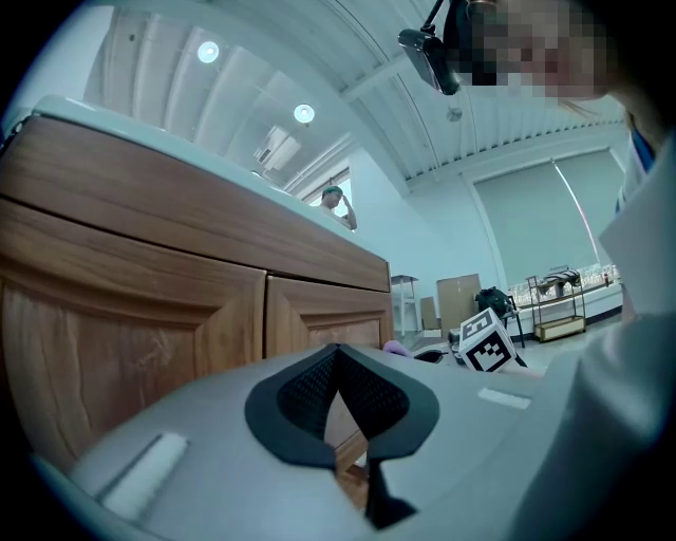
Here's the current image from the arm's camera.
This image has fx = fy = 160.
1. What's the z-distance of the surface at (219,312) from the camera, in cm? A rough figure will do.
10cm.
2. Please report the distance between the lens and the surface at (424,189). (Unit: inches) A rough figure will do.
100in.
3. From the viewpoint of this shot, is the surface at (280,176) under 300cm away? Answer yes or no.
No.
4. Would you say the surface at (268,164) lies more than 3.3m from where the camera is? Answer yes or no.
Yes.
